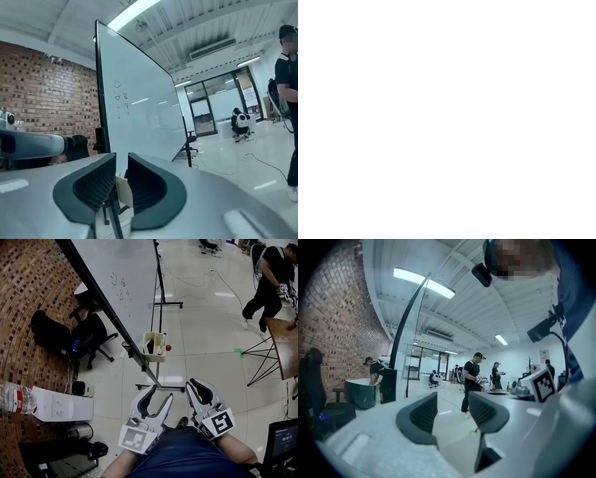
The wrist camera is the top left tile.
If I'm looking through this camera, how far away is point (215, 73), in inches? About 132.2in
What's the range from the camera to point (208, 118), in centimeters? About 375.7cm
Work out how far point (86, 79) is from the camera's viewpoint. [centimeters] About 135.3cm
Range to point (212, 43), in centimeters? About 193.3cm
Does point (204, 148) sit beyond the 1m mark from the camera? Yes
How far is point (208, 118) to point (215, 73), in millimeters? About 1670mm
